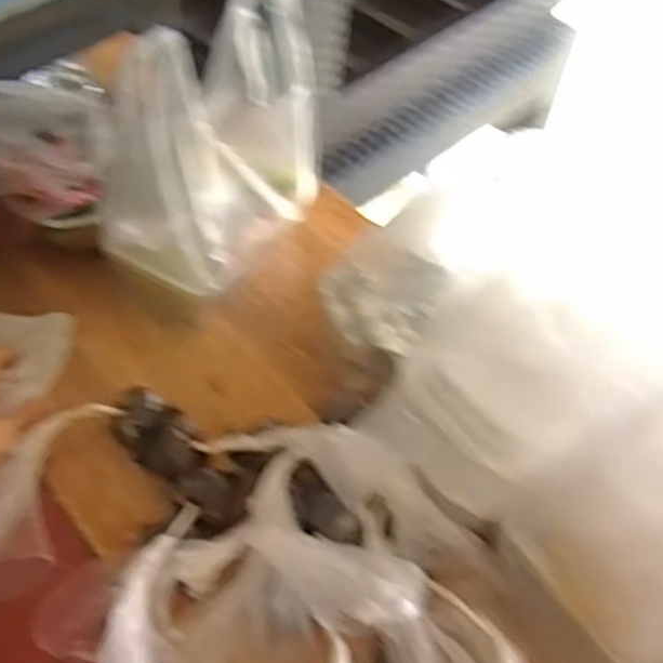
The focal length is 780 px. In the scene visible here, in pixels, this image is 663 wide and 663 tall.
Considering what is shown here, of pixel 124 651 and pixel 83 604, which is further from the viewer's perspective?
pixel 83 604

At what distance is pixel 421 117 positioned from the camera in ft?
3.292

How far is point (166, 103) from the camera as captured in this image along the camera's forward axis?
0.538m

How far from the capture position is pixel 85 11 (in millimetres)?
621

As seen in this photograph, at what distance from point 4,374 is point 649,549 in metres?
0.477

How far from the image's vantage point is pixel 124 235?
63.0cm

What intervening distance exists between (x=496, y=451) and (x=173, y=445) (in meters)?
0.235

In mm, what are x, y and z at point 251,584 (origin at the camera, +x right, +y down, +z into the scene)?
(-56, 172, 552)

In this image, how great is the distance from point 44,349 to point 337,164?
1.528ft

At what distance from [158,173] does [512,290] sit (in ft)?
0.885

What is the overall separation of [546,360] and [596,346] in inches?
1.45

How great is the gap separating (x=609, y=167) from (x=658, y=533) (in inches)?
28.53

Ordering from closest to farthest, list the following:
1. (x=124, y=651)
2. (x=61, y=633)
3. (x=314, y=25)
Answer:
(x=124, y=651), (x=61, y=633), (x=314, y=25)

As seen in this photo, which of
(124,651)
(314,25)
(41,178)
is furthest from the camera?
(314,25)

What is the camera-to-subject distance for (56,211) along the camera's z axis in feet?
2.142

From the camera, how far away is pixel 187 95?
1.800ft

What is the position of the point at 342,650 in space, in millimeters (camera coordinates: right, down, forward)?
(5, 190, 494)

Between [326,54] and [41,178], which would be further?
[326,54]

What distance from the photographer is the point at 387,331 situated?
63.7cm

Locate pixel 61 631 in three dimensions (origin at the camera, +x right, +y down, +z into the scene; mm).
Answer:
(-184, 201, 533)

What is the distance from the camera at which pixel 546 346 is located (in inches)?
19.49

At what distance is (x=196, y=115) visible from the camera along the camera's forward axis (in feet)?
1.843

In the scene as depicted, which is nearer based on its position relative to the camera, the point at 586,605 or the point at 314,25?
the point at 586,605
